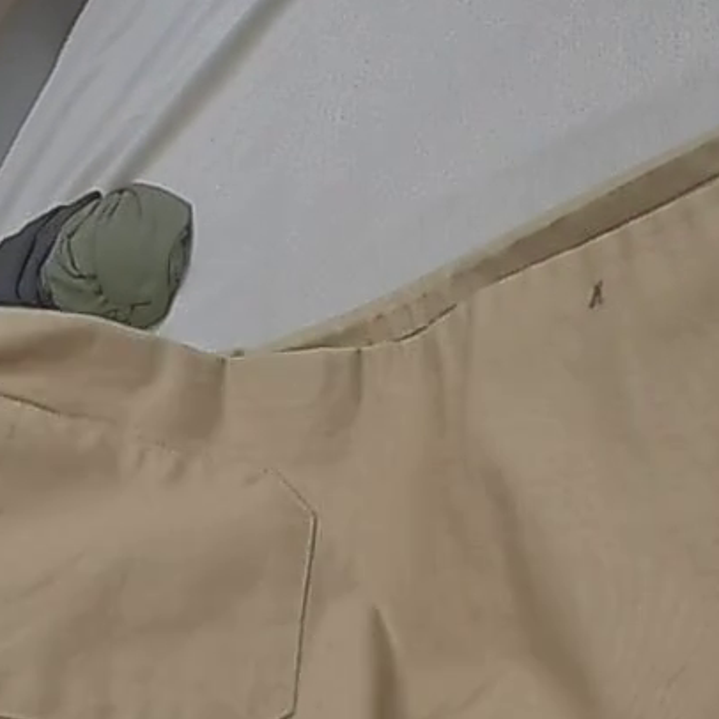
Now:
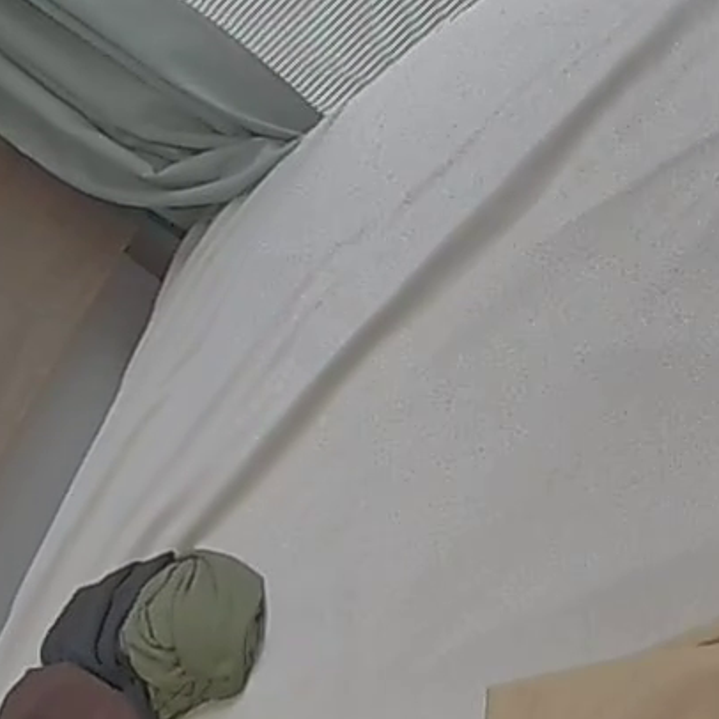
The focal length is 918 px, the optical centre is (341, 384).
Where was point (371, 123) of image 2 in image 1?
out of view
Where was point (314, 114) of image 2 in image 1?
out of view
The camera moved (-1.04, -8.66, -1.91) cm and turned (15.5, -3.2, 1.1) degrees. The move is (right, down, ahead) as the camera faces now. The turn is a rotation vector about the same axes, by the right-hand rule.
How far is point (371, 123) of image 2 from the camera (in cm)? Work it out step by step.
In image 1: out of view, so can't triangulate
Estimated depth ~ 113.9 cm
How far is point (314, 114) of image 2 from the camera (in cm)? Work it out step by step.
In image 1: out of view, so can't triangulate
Estimated depth ~ 141.7 cm
